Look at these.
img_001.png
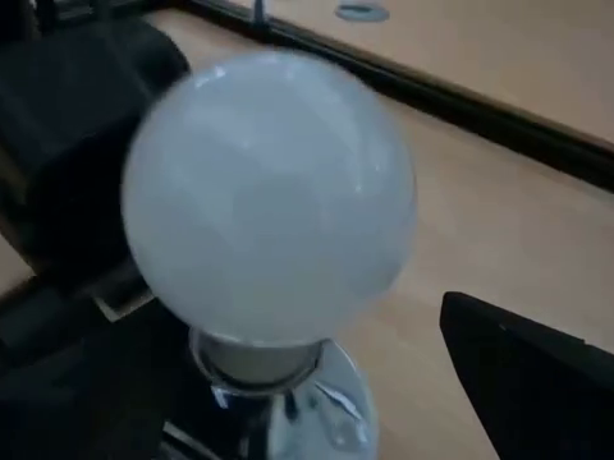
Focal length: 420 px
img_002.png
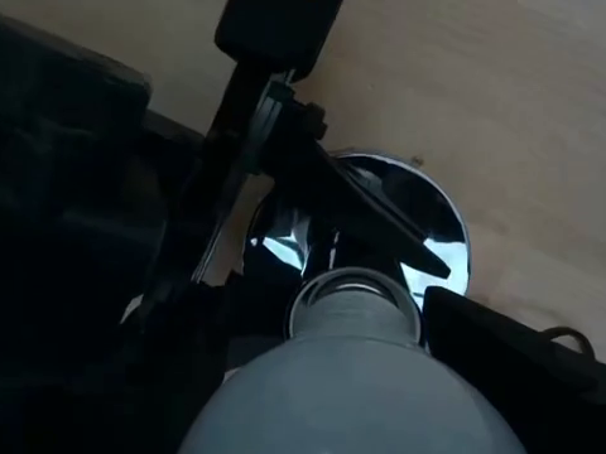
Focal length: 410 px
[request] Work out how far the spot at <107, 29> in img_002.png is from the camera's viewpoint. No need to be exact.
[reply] 176 millimeters
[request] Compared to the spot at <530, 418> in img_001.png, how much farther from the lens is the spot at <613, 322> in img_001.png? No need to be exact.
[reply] 139 millimeters
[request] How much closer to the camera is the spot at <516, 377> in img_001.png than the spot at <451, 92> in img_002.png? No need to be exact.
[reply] 92 millimeters
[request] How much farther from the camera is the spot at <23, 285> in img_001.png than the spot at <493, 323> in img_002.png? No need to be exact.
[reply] 50 millimeters
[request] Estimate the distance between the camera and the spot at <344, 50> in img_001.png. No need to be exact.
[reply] 439 millimeters
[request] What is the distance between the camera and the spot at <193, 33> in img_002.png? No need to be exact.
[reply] 174 millimeters
